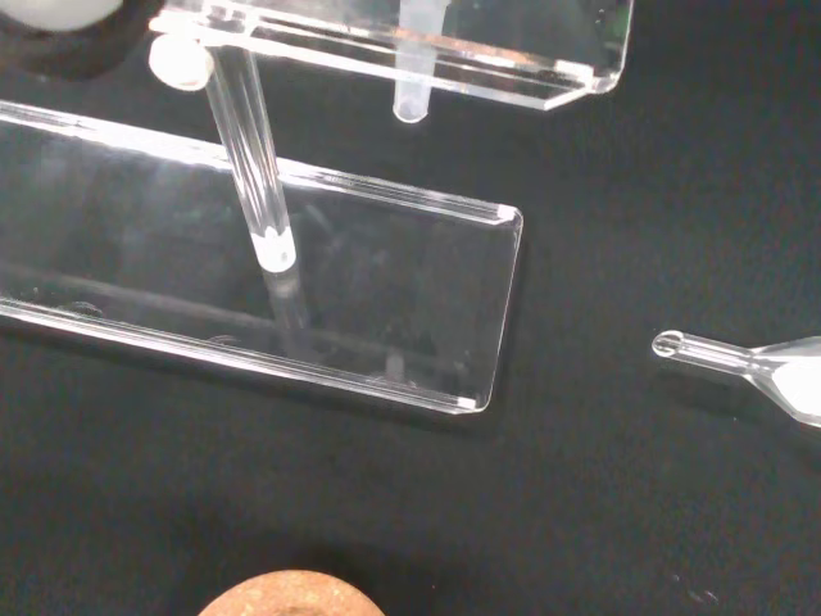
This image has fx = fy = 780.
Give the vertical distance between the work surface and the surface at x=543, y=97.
17.5 centimetres.
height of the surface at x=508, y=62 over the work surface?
18.0 centimetres.
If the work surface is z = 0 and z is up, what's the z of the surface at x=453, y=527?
0.0 centimetres.
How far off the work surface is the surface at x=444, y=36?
18.0 centimetres.
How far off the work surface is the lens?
29.9 centimetres.
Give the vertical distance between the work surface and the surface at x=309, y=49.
17.4 centimetres.
